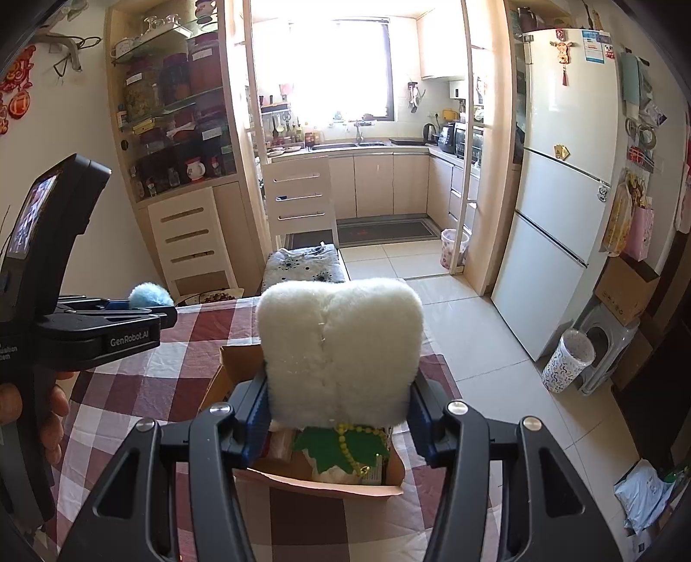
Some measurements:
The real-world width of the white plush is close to 2.3 inches.
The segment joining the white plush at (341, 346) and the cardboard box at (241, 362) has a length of 10.9 inches.
